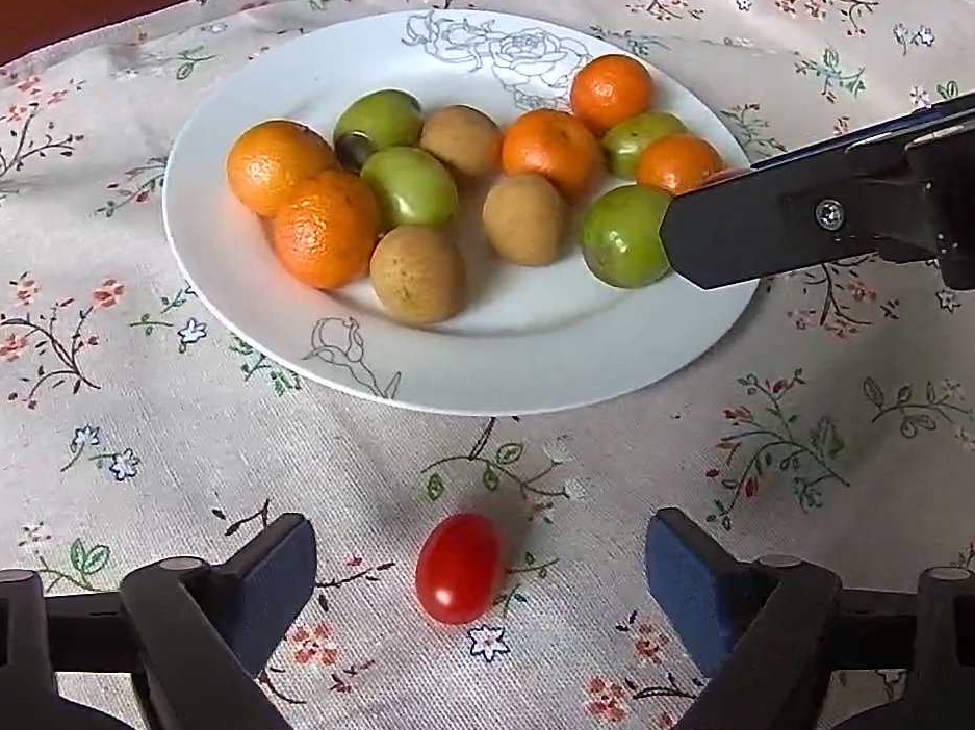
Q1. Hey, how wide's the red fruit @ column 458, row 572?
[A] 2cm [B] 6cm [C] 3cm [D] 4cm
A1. [A] 2cm

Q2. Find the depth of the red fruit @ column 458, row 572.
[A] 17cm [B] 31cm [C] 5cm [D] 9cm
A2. [A] 17cm

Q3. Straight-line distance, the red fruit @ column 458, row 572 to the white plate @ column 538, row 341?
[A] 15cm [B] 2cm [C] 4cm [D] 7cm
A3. [D] 7cm

